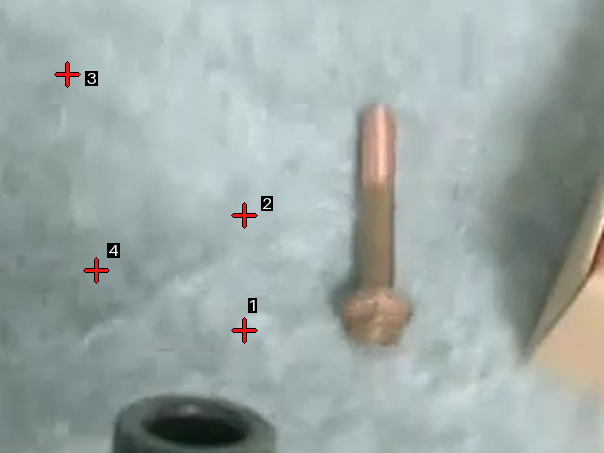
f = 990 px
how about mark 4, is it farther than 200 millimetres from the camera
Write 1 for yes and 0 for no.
1
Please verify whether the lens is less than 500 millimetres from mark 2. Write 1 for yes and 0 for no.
1
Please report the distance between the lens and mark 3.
Roughly 304 millimetres.
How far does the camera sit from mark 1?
Roughly 269 millimetres.
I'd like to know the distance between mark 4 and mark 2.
Roughly 45 millimetres.
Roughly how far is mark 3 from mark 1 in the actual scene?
Roughly 99 millimetres.
